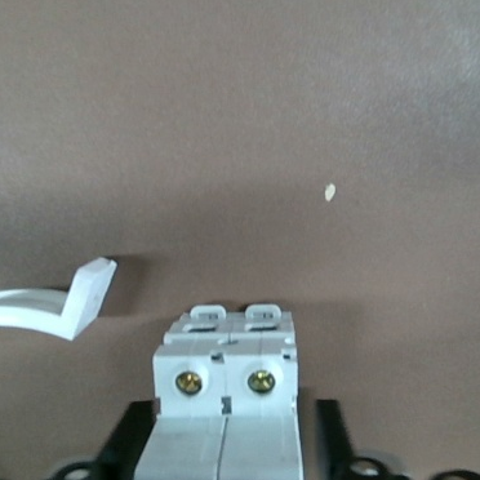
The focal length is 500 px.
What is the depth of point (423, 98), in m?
0.150
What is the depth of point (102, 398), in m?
0.167
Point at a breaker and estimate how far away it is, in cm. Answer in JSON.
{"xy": [218, 475], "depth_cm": 10.2}
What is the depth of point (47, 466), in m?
0.172
